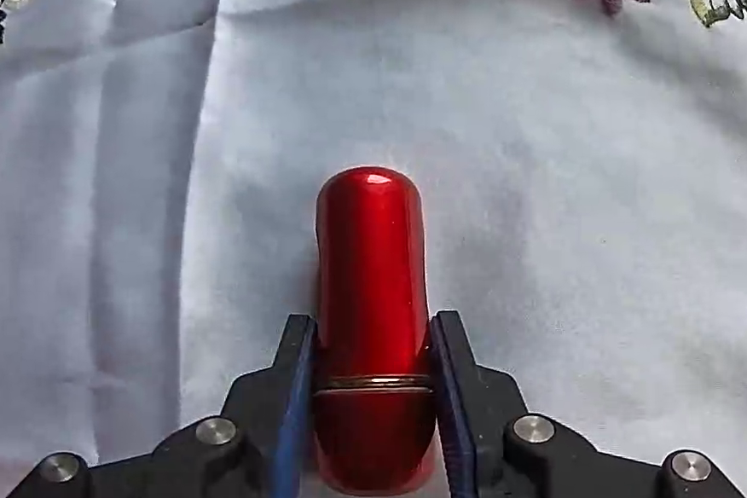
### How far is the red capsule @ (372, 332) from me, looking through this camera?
approximately 10.4 centimetres

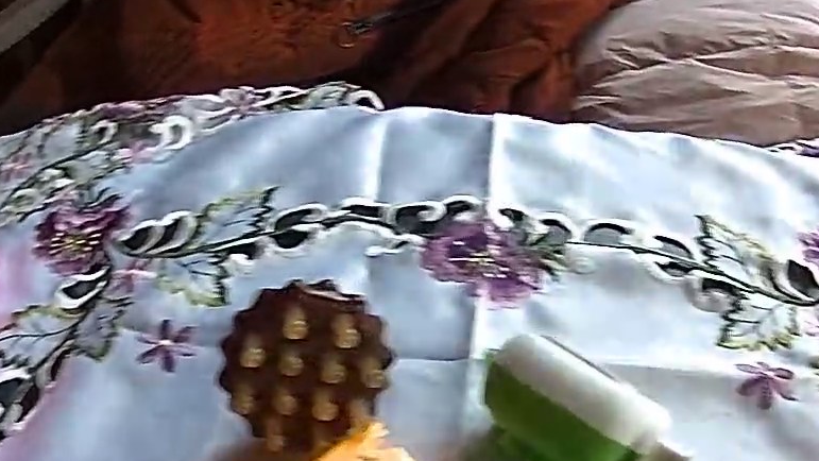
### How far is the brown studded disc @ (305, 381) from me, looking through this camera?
approximately 22.2 centimetres

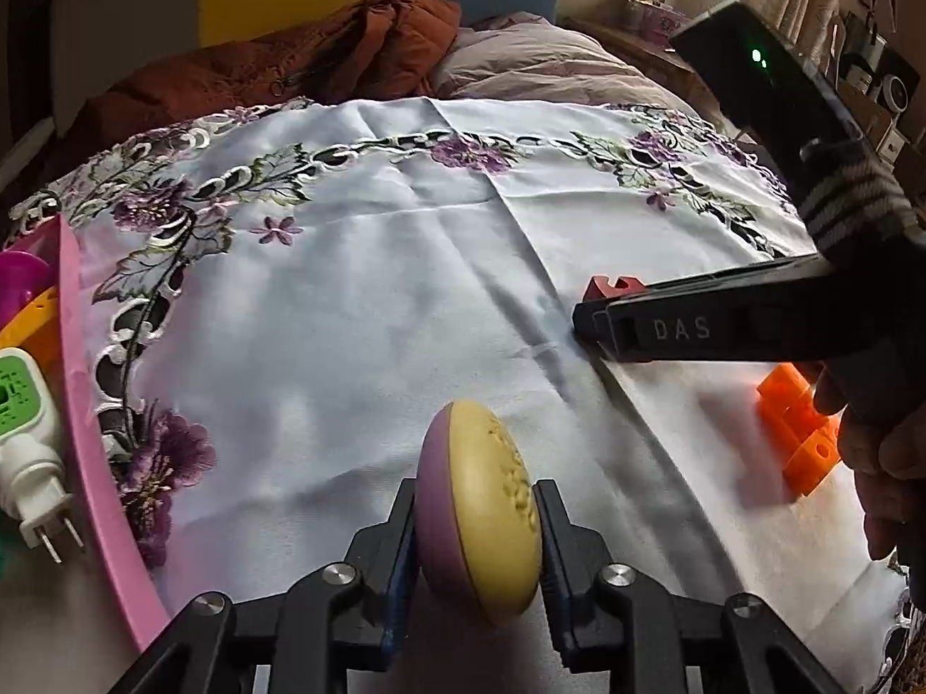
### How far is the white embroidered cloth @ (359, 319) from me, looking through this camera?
approximately 18.2 centimetres

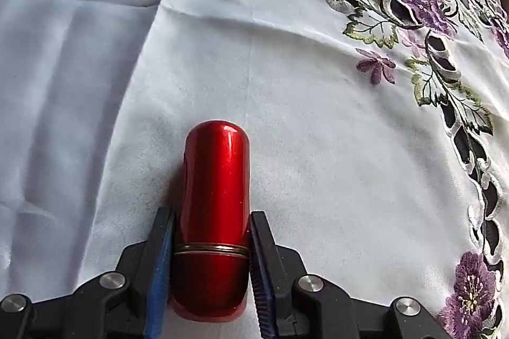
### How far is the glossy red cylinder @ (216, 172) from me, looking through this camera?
approximately 11.1 centimetres

